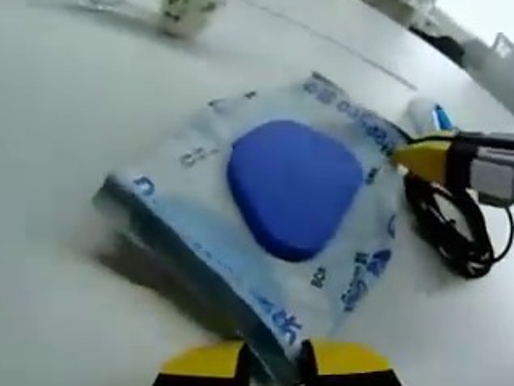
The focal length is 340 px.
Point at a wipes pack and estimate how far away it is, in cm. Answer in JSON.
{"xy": [265, 212], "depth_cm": 16.3}
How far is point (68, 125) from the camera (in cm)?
15.4
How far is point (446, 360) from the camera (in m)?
0.17
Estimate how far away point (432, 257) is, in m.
0.22
